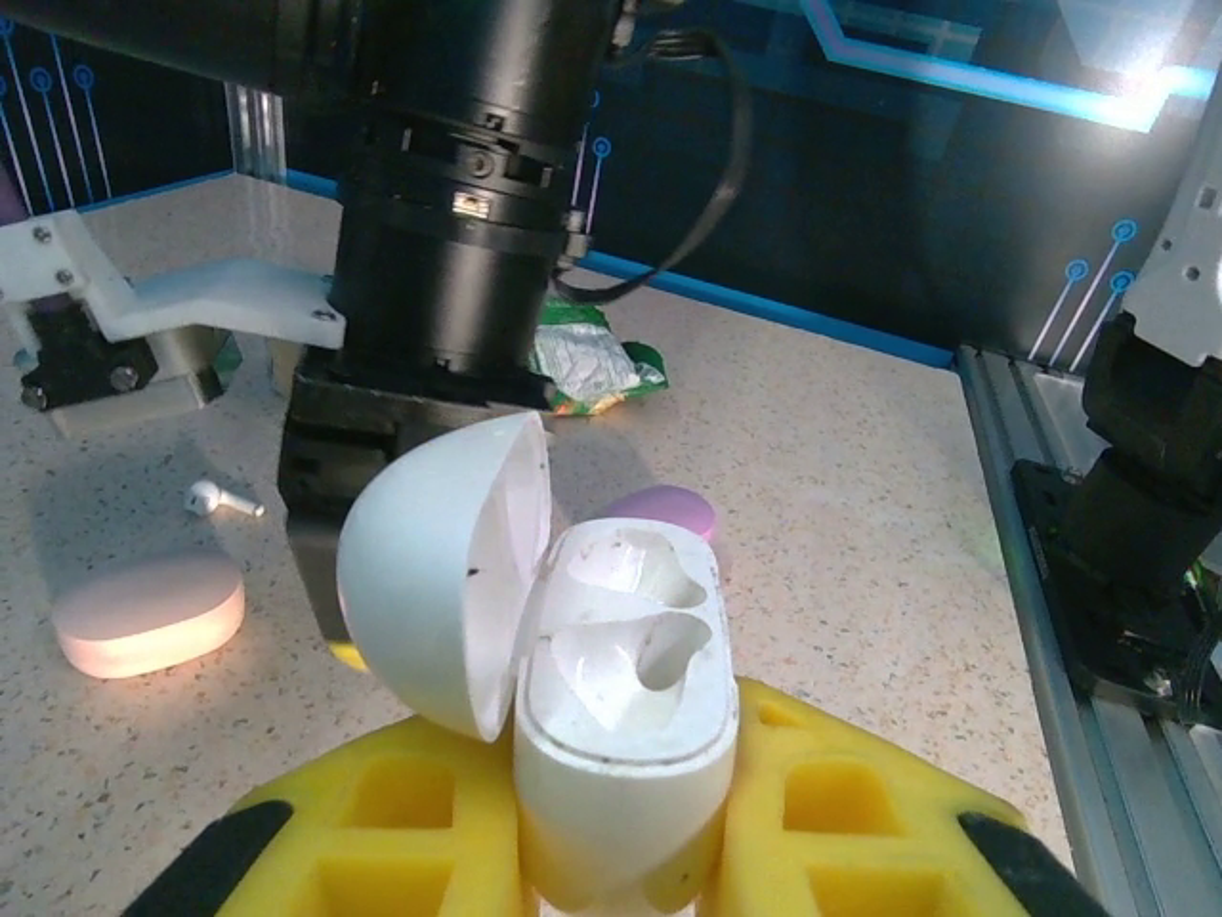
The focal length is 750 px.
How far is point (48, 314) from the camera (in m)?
0.166
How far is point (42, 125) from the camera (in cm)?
57.4
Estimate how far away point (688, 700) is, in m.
0.063
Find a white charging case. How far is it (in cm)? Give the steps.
Position in the image: (146, 616)
Edge pixels: (136, 562), (167, 665)
Apparent size = sqrt((167 - 136)^2 + (665 - 562)^2) = 108 px
Actual size ≈ 3.9 cm
Distance = focal length * actual size / apparent size = 750 * 3.9 / 108 = 27.1 cm
